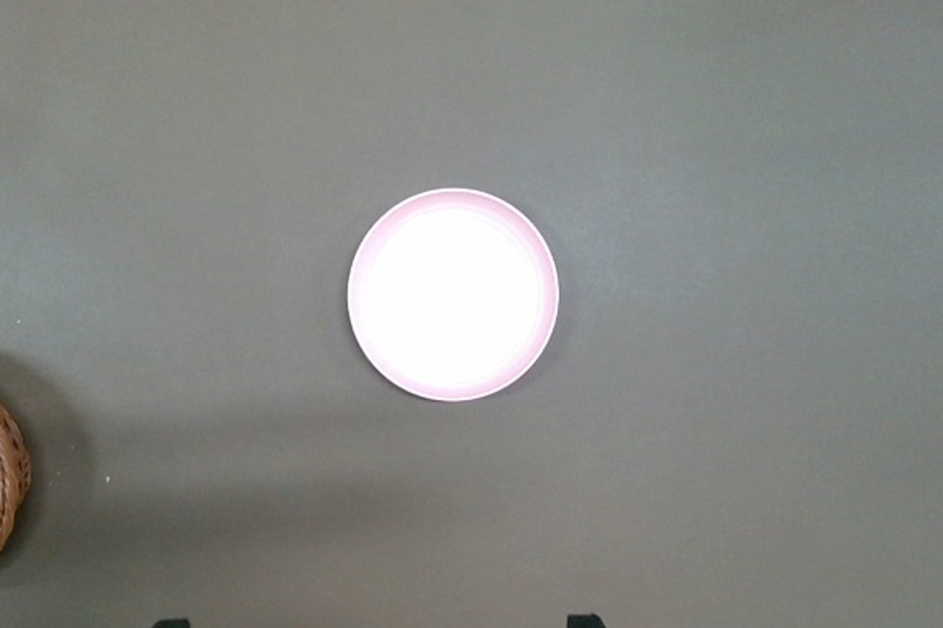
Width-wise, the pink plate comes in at 19.5 cm.
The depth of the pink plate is 59.9 cm.
